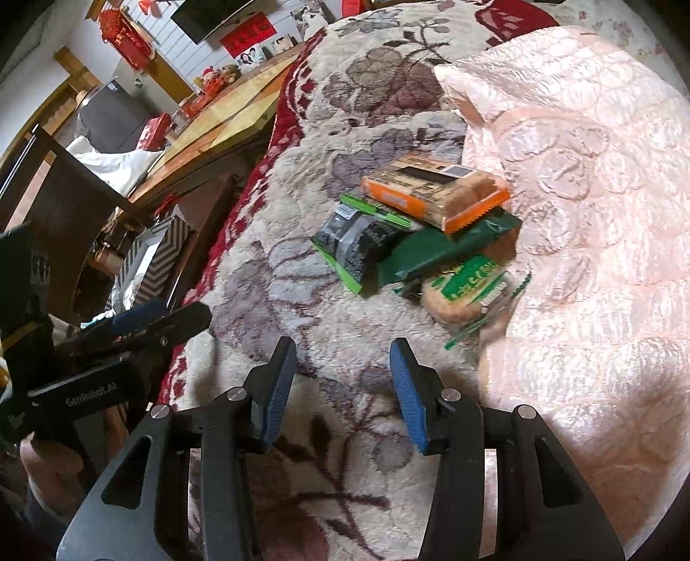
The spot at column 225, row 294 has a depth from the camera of 26 centimeters.
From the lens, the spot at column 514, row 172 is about 12 centimeters away.
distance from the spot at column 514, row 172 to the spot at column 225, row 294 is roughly 27 centimeters
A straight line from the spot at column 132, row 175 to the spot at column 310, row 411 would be 157 centimeters long.
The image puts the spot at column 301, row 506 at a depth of 13 centimeters.
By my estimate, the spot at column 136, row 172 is 105 centimeters from the camera.
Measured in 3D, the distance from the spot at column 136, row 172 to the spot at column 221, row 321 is 146 centimeters.
